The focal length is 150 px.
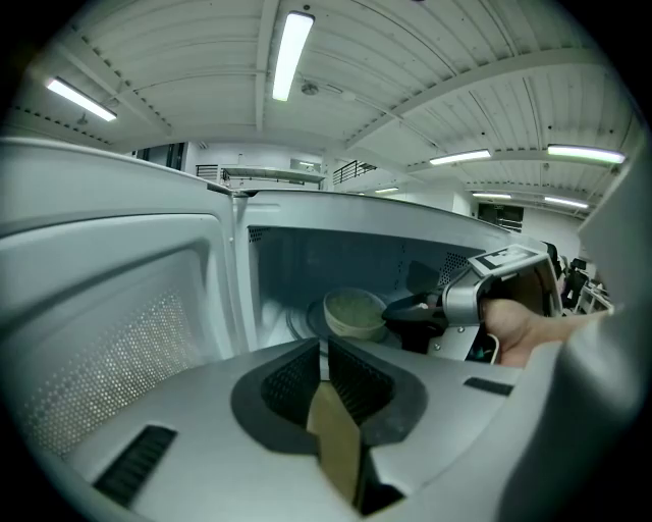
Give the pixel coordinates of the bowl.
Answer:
[352, 312]

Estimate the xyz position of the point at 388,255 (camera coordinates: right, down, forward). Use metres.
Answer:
(0.173, -0.014, 0.396)

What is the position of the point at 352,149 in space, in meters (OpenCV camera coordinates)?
(0.668, -2.630, 3.128)

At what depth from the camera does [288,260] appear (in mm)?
387

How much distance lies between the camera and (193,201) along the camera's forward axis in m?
0.07

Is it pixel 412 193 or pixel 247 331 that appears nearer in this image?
pixel 247 331

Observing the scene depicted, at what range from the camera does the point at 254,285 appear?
0.17 meters

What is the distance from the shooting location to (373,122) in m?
2.14

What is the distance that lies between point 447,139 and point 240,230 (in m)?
3.85

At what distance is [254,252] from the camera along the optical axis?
162 millimetres

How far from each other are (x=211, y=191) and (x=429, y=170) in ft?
16.51

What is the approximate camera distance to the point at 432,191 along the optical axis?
152.39 inches

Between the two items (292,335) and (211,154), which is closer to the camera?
(292,335)

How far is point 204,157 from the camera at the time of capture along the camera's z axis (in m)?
3.58

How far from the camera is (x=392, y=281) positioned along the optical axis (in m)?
0.41

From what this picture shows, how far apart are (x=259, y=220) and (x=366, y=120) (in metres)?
3.29

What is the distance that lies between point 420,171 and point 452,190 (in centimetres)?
109.4

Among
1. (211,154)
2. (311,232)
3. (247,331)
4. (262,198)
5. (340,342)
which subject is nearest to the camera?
(340,342)
